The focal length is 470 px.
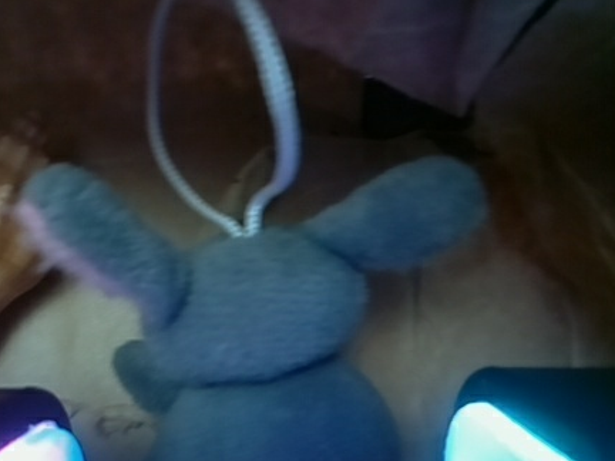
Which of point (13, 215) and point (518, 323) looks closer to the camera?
point (13, 215)

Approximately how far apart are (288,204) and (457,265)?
1.78 inches

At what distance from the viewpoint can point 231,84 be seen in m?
0.125

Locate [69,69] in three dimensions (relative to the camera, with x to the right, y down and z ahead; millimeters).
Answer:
(-62, -43, 116)

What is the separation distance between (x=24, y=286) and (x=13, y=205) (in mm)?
19

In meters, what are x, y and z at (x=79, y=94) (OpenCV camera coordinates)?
(-0.060, -0.036, 0.118)

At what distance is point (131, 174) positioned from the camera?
115 millimetres

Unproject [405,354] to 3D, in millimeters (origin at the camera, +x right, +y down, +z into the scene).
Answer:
(24, 30, 115)

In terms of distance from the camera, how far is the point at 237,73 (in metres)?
0.125

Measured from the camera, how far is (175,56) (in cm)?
12.0

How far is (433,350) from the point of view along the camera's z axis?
0.381 ft

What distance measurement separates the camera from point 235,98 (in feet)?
0.408

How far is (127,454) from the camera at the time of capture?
0.098 m

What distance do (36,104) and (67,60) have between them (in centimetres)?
1.4

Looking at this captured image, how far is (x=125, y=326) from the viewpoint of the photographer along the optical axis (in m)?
0.105

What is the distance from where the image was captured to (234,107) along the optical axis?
12.4 centimetres

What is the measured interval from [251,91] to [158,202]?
0.127 ft

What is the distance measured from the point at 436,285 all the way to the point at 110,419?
0.084 m

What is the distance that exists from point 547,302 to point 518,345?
14mm

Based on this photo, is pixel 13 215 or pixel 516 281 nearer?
pixel 13 215
